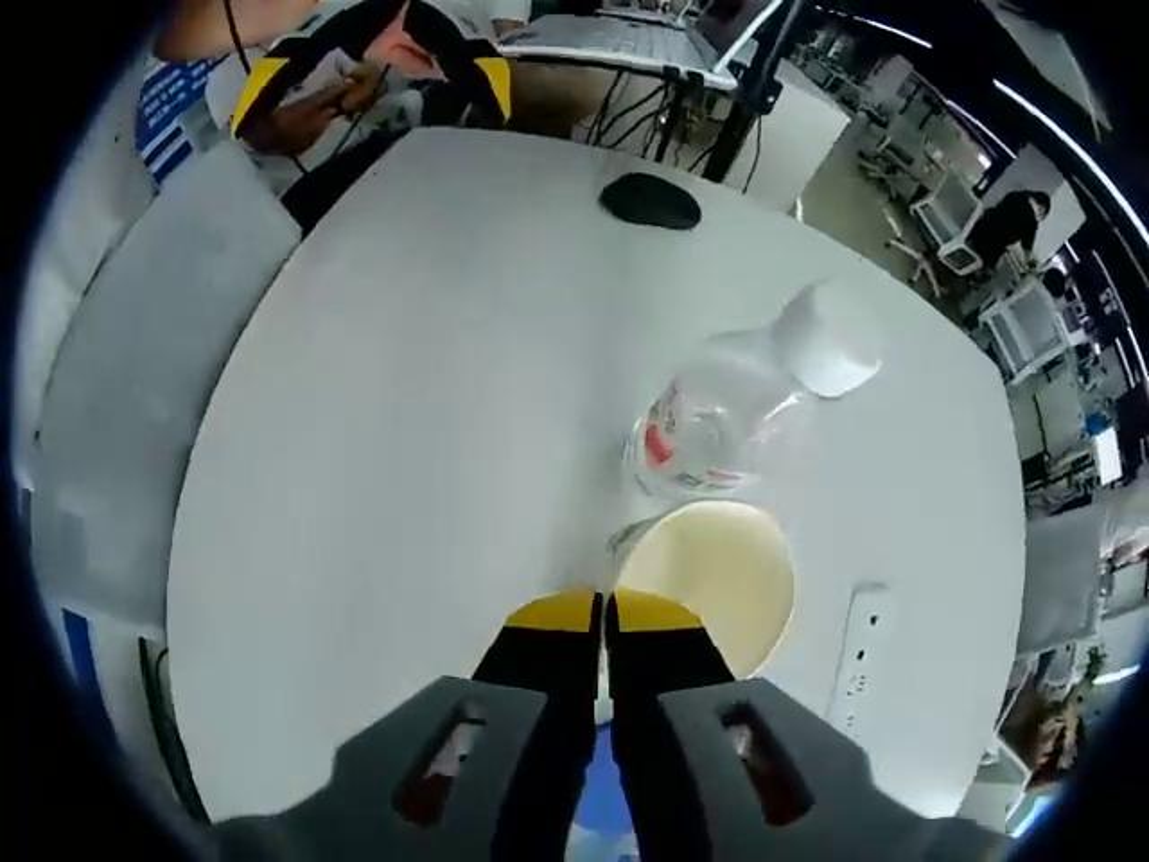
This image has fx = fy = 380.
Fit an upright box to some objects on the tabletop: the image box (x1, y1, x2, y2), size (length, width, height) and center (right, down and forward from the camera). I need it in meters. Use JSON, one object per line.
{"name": "clear plastic bottle", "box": [627, 282, 880, 499], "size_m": [0.043, 0.041, 0.175], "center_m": [0.051, 0.004, 0.159]}

